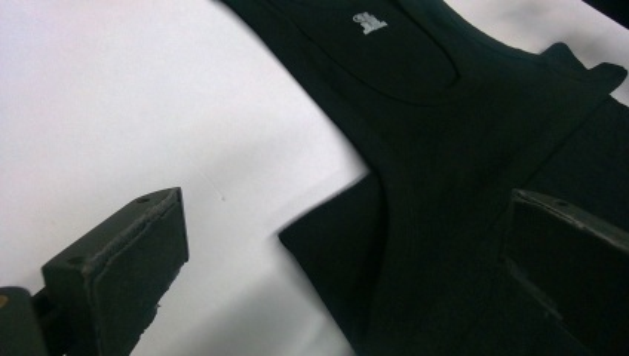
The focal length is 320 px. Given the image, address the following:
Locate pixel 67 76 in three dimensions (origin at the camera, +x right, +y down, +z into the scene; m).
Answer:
(-0.133, -0.055, 0.172)

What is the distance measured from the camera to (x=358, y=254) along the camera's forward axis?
6.22 inches

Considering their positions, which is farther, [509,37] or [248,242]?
[509,37]

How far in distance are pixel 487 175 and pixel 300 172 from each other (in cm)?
12.7

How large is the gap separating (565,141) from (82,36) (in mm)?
353

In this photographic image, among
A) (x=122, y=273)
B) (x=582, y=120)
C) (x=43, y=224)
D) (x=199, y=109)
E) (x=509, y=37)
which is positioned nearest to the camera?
(x=122, y=273)

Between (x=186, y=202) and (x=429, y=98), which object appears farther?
(x=429, y=98)

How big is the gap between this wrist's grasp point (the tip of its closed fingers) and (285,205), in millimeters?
58

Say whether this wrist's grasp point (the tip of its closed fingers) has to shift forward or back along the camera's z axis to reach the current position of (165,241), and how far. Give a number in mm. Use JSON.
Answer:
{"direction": "back", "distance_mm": 33}

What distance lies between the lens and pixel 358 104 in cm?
21.7

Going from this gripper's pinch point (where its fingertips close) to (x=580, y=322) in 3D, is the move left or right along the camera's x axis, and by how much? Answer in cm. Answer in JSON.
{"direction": "right", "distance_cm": 4.6}

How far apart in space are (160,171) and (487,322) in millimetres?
178

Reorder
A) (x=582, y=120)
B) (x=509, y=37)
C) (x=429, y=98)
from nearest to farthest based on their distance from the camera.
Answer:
1. (x=429, y=98)
2. (x=582, y=120)
3. (x=509, y=37)

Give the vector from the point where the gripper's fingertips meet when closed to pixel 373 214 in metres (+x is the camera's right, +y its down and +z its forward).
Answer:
(0.022, 0.013, 0.060)

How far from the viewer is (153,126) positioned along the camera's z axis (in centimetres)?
16.9

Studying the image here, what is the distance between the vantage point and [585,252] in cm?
6.6

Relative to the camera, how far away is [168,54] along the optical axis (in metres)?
0.20

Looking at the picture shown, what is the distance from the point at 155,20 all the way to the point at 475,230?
24.3 centimetres

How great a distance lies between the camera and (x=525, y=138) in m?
0.24

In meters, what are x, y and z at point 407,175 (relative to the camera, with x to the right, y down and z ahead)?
(0.057, -0.001, 0.193)

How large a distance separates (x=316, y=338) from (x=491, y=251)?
11.3 cm

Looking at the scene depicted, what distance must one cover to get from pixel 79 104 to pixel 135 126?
3.1 centimetres

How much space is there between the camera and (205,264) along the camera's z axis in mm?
140

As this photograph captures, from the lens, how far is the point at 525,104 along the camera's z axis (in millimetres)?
269

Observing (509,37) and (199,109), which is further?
(509,37)

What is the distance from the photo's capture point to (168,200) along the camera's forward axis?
0.08 metres

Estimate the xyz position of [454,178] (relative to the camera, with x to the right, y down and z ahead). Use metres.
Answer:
(0.090, 0.001, 0.202)
